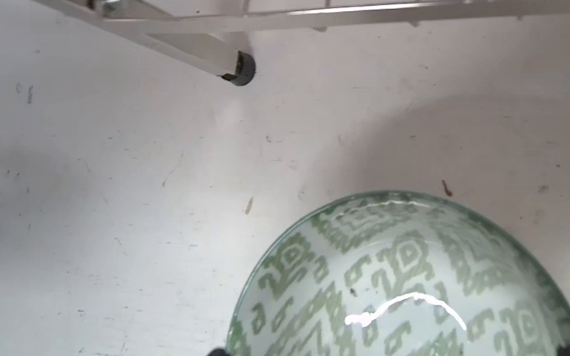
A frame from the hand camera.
<question>whats closer to the camera the spot at pixel x=334, y=325 or the spot at pixel x=90, y=181
Reply in plain English.</question>
<answer>That's the spot at pixel x=334, y=325.</answer>
<question>whats closer to the camera the spot at pixel x=464, y=131 or the spot at pixel x=274, y=157
Reply in plain English.</question>
<answer>That's the spot at pixel x=464, y=131.</answer>
<question>whats closer to the camera the spot at pixel x=298, y=86 or the spot at pixel x=499, y=162
Reply in plain English.</question>
<answer>That's the spot at pixel x=499, y=162.</answer>
<question>What depth does the camera see the spot at pixel x=374, y=132 at? Give it in millimeters. No need to be exact. Reply in plain English.</question>
<answer>Estimated at 193 mm.</answer>
<question>The spot at pixel x=334, y=325 from the spot at pixel x=90, y=181, distance? Give it in millimeters. No need to be exact. Reply in plain English.</question>
<answer>The distance is about 167 mm.</answer>
